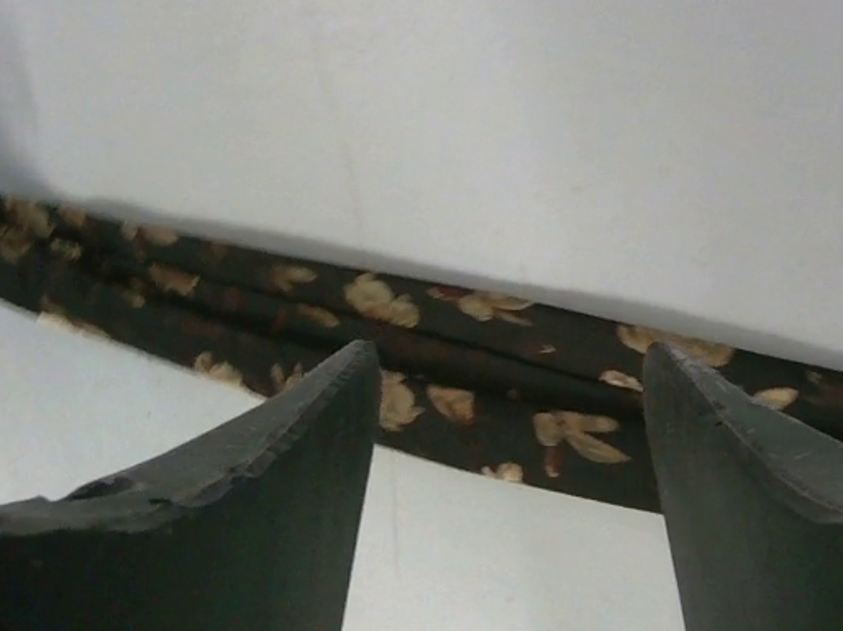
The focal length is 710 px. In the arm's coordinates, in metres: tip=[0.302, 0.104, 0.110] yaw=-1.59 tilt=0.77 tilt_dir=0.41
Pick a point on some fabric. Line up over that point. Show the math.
Fabric: pixel (512, 372)
Where the gripper would land: (625, 265)
Offset right in the picture ≈ -0.038 m
Offset up in the picture ≈ -0.040 m
Picture right, in the arm's axes = (cos(yaw), sin(yaw)) = (cos(-1.59), sin(-1.59)) = (-0.019, -1.000)
Picture up, in the arm's axes = (-sin(yaw), cos(yaw)) = (1.000, -0.019)
Move = offset right × picture right + offset up × picture up = -0.038 × (-0.019, -1.000) + (-0.040) × (1.000, -0.019) = (-0.039, 0.039) m
Target = tip + move = (0.302, 0.104) + (-0.039, 0.039) = (0.263, 0.143) m
Distance to move = √((-0.039)² + 0.039²) = 0.055 m
Lined up already (within 0.02 m)? 0.055 ≥ 0.02, so no
